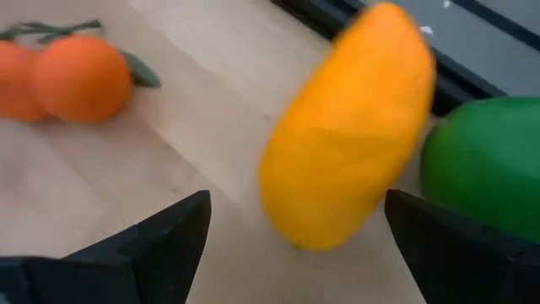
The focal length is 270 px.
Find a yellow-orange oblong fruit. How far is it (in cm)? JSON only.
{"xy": [350, 127], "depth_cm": 10.0}
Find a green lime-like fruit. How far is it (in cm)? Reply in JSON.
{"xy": [489, 164], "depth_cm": 9.5}
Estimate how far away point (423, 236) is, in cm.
8.2
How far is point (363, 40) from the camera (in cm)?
11.4
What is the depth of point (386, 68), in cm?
10.8
